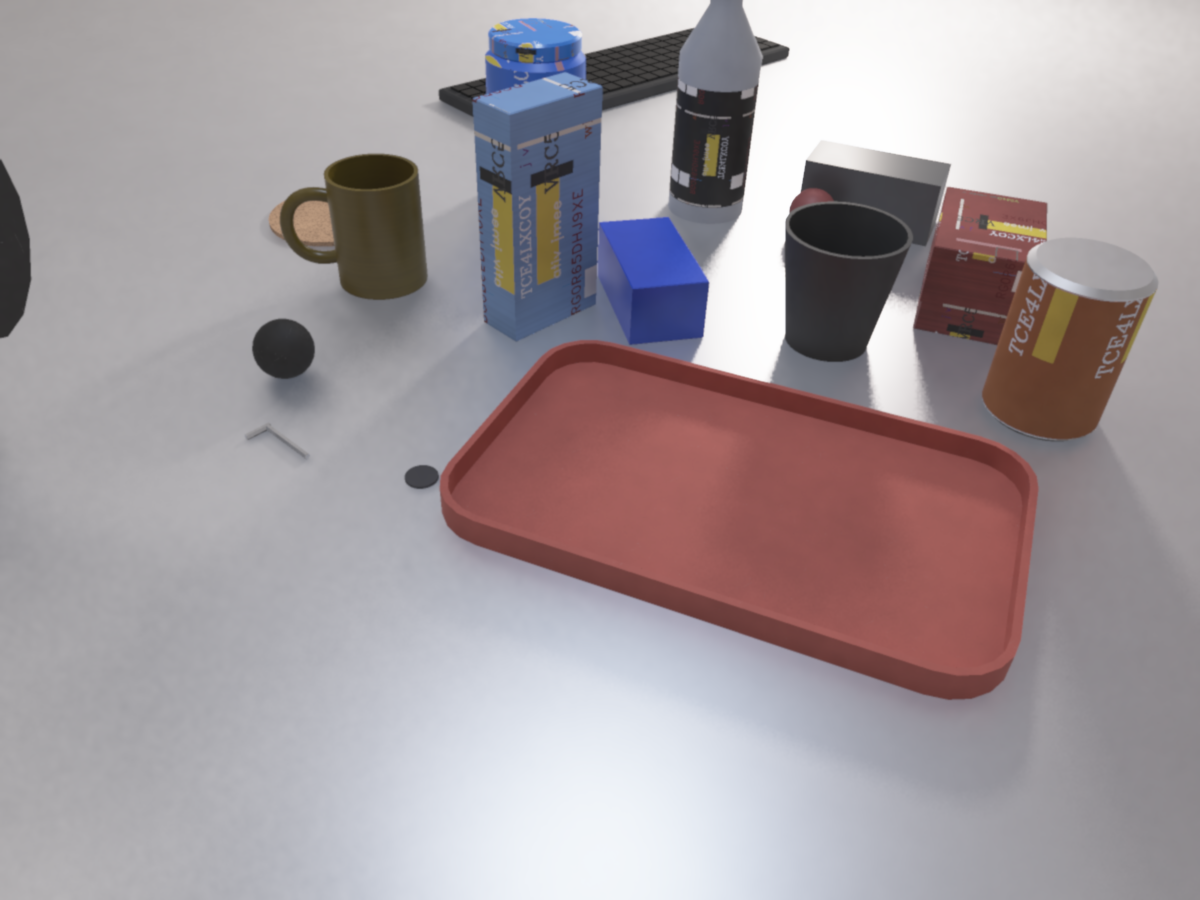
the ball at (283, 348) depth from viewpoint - 63 cm.
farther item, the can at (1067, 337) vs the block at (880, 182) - The block.
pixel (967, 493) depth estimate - 58 cm.
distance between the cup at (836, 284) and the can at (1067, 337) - 14 cm.
